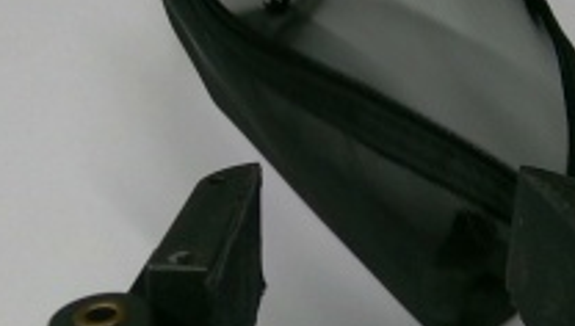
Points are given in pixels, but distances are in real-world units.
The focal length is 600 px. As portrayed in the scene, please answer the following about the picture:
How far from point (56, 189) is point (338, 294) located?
0.116 metres

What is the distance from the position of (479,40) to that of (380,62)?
0.148 ft

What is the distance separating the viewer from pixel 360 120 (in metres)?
0.148

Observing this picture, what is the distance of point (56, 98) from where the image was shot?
0.268 meters

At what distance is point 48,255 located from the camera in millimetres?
219

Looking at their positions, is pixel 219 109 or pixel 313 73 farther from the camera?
pixel 219 109

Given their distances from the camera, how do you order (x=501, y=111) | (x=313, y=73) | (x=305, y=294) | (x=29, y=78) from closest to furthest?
(x=313, y=73)
(x=305, y=294)
(x=501, y=111)
(x=29, y=78)

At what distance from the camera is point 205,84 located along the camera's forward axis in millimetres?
257

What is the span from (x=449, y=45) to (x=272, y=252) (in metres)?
0.124

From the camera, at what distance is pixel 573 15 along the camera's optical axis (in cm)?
28.9

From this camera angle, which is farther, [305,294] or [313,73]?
[305,294]

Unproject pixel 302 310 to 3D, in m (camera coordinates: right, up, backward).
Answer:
(0.005, -0.049, -0.200)

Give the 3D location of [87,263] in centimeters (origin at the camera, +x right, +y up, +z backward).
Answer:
(-7.0, -3.5, -21.6)

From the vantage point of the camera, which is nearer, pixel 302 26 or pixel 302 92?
pixel 302 92

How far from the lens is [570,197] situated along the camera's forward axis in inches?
3.27

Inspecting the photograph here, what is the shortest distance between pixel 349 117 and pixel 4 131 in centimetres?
17.0

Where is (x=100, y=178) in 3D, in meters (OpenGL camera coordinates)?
(-0.072, -0.006, -0.239)

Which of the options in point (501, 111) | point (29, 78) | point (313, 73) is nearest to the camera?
point (313, 73)

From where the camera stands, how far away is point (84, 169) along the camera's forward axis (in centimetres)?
24.2

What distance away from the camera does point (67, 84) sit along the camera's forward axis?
272 mm

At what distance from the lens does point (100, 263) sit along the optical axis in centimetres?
21.5

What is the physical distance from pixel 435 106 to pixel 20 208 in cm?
16.6

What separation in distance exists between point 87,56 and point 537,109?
20.1cm
